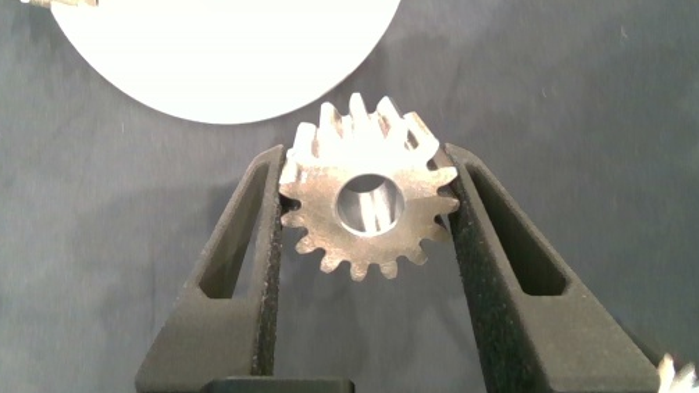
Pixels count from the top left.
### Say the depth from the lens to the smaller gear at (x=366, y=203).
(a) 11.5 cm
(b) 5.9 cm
a

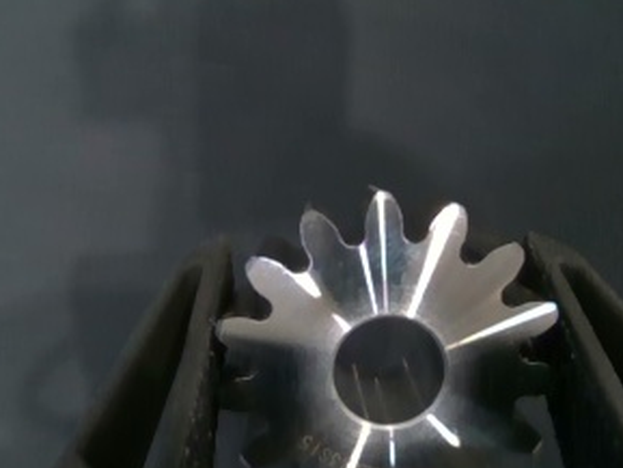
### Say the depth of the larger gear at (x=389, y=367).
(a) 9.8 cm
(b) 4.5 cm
a

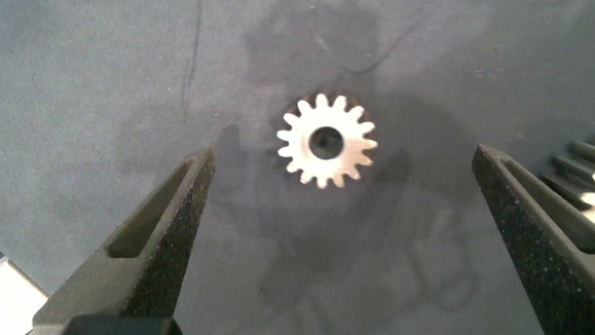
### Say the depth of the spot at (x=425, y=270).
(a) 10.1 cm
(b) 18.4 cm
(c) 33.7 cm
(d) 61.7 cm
b

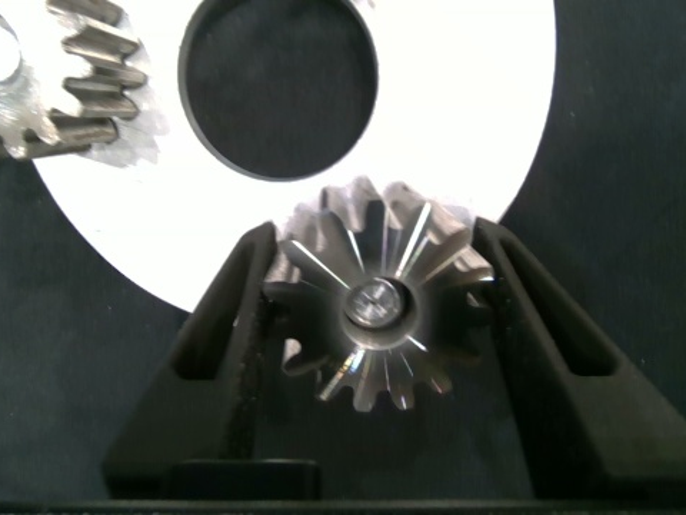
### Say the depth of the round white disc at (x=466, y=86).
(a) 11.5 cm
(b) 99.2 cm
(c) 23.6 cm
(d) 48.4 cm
a

